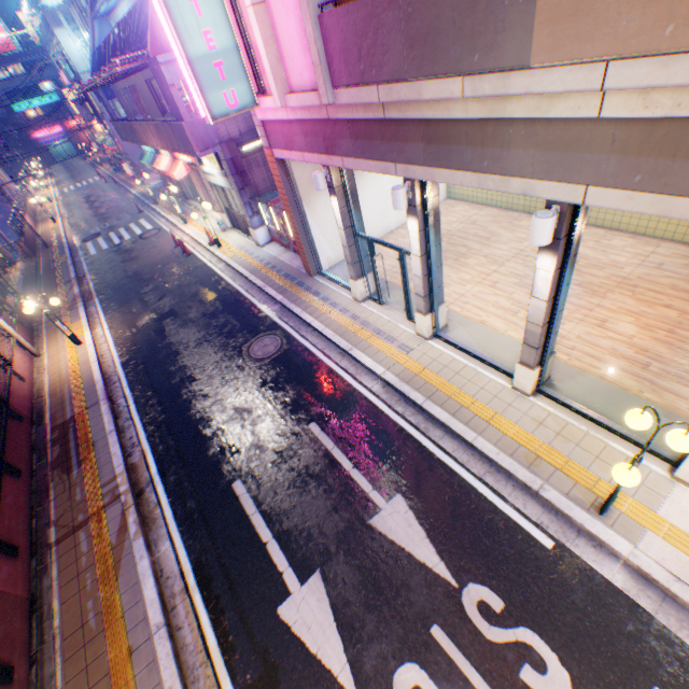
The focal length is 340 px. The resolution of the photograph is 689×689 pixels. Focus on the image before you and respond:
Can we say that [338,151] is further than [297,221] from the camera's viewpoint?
No

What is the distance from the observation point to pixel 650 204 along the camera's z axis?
3988mm

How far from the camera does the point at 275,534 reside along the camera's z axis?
676 cm

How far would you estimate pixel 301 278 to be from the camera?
13.4 metres

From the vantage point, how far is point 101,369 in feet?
39.3

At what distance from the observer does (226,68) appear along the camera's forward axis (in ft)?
26.3

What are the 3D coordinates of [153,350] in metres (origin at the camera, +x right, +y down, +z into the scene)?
(-6.89, 0.21, 12.41)

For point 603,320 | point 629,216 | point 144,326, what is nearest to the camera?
point 603,320

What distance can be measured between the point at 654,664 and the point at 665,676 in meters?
0.13

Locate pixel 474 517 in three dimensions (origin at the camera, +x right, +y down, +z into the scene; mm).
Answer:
(2334, 3109, 6199)

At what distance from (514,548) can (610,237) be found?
1024cm

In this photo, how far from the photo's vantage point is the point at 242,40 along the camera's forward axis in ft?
26.8

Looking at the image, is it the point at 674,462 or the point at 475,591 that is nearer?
the point at 475,591

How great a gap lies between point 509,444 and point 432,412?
1.64m

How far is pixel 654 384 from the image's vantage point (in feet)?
23.1

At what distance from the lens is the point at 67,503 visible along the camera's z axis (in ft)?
26.7

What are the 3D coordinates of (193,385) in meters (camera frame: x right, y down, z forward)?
(-4.62, 1.27, 10.52)

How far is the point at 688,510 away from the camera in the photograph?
17.7 feet

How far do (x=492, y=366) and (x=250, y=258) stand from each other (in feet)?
38.3

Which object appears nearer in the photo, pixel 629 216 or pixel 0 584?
pixel 0 584

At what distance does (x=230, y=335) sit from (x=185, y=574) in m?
7.25

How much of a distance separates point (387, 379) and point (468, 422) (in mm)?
2227

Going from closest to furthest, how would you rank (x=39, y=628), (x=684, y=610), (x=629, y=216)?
(x=684, y=610) → (x=39, y=628) → (x=629, y=216)
